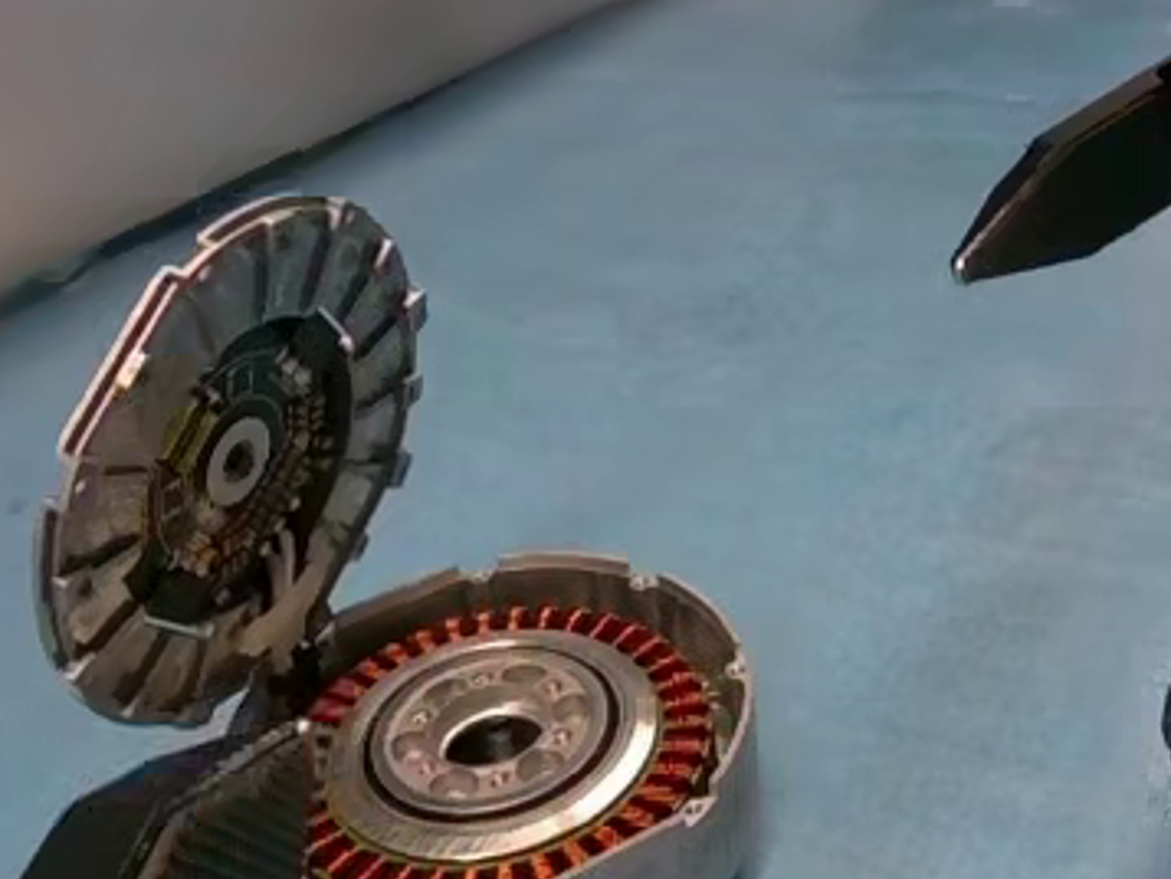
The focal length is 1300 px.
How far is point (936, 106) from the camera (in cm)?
55.9
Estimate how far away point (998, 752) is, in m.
0.247
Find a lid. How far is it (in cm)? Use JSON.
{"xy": [234, 441], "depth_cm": 20.0}
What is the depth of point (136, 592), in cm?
19.3
